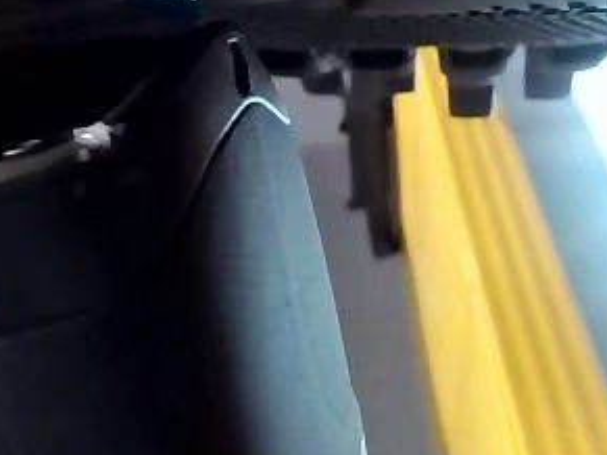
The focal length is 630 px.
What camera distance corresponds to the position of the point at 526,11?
0.070 meters

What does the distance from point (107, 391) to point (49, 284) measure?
0.011 metres

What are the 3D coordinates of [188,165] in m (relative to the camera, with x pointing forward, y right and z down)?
(0.060, -0.011, -0.006)

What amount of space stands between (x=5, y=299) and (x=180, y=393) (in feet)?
0.057

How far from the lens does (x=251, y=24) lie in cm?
7.3

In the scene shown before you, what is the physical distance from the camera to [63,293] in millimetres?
54

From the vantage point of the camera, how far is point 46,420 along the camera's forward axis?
0.188 feet

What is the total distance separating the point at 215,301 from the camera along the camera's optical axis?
63 millimetres

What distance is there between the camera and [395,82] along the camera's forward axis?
101 mm

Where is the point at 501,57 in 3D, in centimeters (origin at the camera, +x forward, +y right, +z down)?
(9.1, 3.0, -2.6)

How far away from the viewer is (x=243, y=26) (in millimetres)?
72

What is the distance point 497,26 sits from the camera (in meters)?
0.074

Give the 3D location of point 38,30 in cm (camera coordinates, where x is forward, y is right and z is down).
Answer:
(6.4, -2.6, -2.0)

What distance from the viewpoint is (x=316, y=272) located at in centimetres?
8.7
